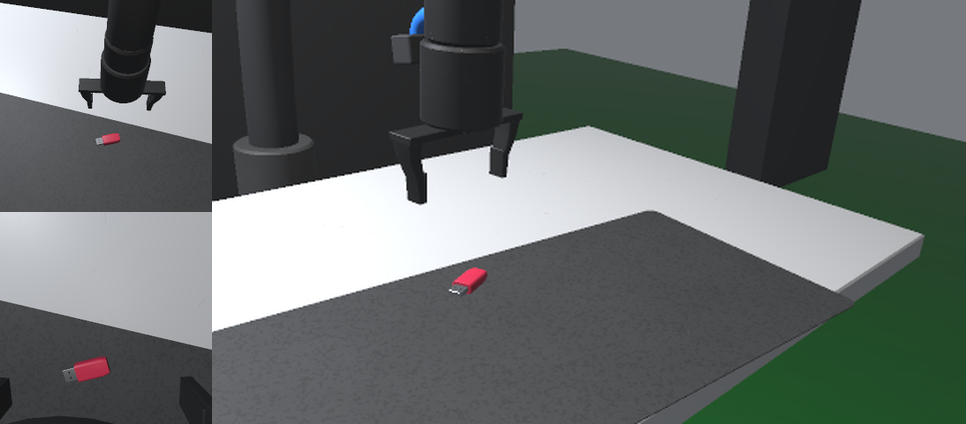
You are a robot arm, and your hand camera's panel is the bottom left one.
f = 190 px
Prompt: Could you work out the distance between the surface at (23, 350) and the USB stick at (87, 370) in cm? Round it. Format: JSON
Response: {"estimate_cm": 6}

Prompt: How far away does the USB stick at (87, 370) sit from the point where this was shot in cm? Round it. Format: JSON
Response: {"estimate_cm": 17}

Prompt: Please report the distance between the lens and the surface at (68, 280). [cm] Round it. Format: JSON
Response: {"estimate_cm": 17}

